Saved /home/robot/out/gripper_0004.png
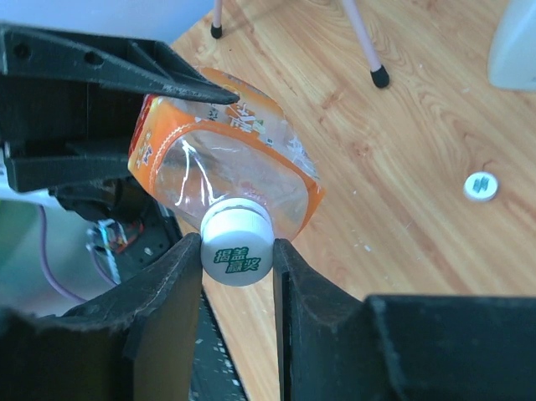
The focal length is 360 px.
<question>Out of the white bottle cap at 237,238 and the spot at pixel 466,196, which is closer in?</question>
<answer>Closer: the white bottle cap at 237,238</answer>
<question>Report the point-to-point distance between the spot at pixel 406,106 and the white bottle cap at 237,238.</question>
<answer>Just about 38.9 cm.</answer>
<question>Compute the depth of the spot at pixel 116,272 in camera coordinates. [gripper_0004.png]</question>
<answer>That's 55.1 cm.</answer>
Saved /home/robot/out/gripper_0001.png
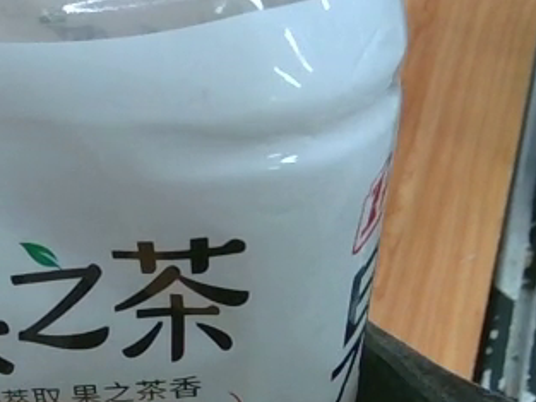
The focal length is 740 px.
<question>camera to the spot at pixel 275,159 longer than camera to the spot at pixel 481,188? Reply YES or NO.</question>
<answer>NO.</answer>
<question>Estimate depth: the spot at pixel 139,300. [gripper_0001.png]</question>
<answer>Close to 8.6 cm.</answer>
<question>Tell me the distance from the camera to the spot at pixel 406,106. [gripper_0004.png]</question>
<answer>45.1 cm from the camera.</answer>
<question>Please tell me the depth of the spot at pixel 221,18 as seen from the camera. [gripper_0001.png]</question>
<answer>It's about 7.3 cm away.</answer>
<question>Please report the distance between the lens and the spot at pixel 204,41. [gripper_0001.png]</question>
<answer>I'd say 7.1 cm.</answer>
